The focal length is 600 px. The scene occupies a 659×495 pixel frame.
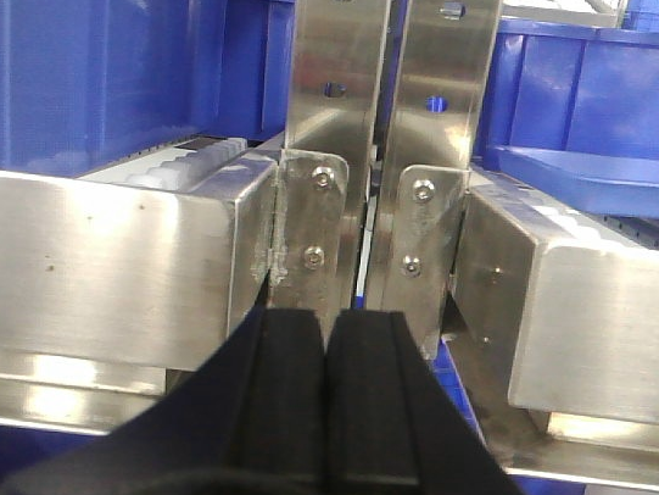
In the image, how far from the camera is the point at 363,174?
0.34m

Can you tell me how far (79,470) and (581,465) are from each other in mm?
248

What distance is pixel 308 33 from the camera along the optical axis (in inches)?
12.41

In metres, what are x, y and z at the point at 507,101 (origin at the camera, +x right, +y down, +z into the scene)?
(0.210, -0.172, 0.718)

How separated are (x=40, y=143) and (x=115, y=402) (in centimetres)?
13.4

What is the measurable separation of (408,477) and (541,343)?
17.1cm

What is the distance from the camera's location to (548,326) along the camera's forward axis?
226mm

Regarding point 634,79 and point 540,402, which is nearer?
point 540,402

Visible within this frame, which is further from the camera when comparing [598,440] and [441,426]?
[598,440]

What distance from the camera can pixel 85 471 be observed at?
63mm

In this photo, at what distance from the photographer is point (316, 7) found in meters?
0.31

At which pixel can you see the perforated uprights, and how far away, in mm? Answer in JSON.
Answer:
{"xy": [396, 92], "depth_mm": 321}

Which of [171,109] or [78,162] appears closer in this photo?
[78,162]

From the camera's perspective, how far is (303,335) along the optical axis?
4.06 inches

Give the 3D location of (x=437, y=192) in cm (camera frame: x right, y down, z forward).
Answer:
(5.9, -3.0, 33.2)

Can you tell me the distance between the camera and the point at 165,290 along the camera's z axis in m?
0.22

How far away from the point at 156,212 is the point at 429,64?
174 millimetres

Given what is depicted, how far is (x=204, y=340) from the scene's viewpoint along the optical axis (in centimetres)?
21.9
